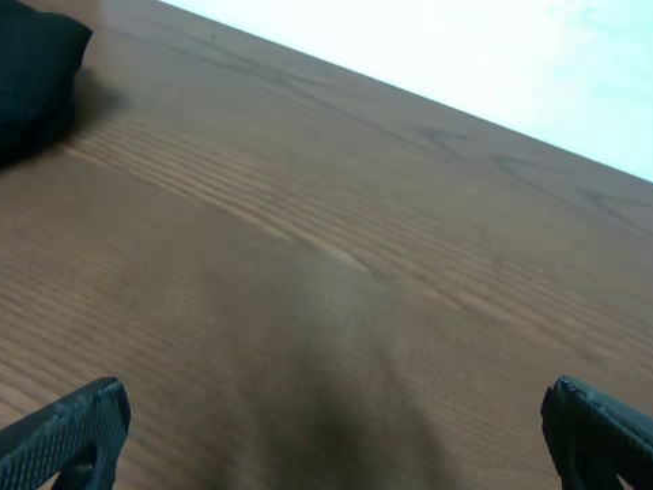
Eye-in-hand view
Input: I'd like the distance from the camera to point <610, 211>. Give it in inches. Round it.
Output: about 19 inches
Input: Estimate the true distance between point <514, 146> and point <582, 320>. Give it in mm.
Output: about 270 millimetres
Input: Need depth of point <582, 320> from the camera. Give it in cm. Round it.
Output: about 34 centimetres
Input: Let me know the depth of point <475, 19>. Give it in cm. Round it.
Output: about 52 centimetres
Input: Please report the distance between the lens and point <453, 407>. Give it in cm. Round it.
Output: about 26 centimetres
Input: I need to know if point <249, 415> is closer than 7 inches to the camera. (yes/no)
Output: no
